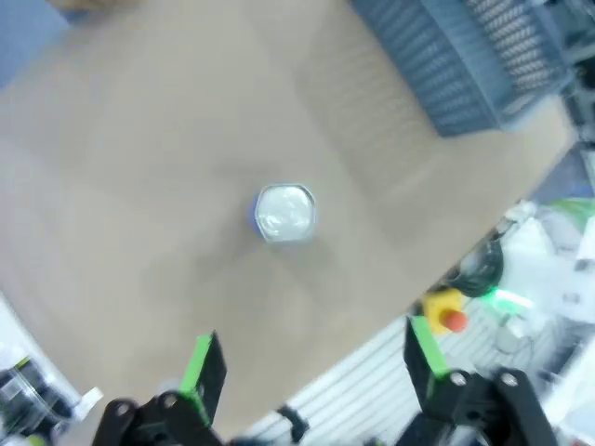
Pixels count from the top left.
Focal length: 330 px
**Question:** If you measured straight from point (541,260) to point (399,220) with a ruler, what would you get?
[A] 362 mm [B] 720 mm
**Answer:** A

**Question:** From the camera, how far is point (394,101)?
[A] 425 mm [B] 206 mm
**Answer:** A

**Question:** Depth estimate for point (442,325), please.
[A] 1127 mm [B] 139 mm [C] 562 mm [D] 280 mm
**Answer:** C

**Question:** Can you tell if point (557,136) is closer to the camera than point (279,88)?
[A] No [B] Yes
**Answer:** A

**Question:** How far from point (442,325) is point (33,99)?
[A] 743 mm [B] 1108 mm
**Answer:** A

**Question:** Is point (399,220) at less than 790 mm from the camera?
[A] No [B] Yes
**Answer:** B

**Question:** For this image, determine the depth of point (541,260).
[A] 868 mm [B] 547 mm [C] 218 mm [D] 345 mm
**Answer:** B

